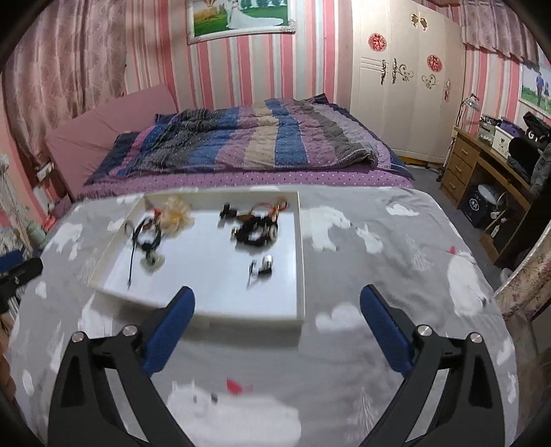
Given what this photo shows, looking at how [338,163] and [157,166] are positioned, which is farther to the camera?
[157,166]

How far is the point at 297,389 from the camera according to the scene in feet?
0.583

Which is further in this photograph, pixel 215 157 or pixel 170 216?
pixel 215 157

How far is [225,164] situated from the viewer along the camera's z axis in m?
1.043

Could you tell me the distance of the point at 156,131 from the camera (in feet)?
4.537

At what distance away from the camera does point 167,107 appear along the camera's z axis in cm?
218.6

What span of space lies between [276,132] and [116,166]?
1.179 m

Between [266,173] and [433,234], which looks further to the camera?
[266,173]

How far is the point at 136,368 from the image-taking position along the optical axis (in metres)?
0.045

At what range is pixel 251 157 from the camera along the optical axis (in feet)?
3.455

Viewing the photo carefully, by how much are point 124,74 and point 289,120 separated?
1.813 metres

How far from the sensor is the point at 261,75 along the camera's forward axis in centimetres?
217.5

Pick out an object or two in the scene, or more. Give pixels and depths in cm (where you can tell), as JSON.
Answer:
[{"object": "tray", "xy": [299, 261]}, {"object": "flower", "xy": [177, 213], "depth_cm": 35.5}]

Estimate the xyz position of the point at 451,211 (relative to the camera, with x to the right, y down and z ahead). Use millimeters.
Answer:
(1739, -139, 1560)

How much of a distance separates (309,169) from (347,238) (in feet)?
2.442

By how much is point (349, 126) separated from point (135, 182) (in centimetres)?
154.3

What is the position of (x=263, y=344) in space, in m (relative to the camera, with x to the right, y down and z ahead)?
(-0.014, 0.138, 0.219)

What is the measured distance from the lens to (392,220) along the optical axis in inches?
14.29
